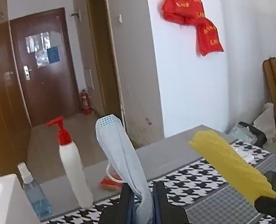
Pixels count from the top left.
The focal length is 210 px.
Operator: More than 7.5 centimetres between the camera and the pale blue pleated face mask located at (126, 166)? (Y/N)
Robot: Y
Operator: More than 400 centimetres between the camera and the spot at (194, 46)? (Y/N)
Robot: N
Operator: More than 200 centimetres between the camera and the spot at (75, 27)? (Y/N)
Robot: Y
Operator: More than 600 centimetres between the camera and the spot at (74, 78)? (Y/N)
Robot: N
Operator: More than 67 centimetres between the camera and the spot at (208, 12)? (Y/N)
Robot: Y
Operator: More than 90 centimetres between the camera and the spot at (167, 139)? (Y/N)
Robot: N
